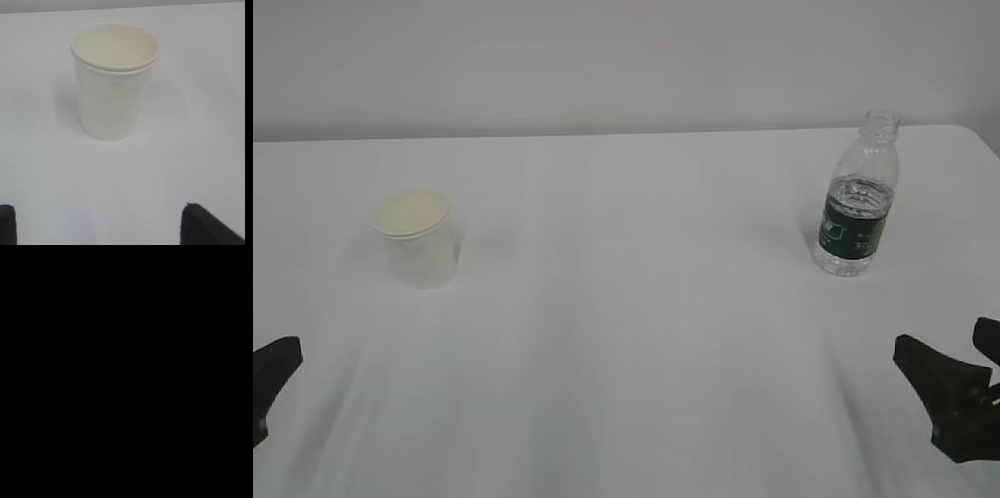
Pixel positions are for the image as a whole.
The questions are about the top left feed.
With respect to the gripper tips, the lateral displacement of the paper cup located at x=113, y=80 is 1.2 cm to the right.
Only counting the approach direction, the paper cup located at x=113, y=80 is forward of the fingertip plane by 15.1 cm.
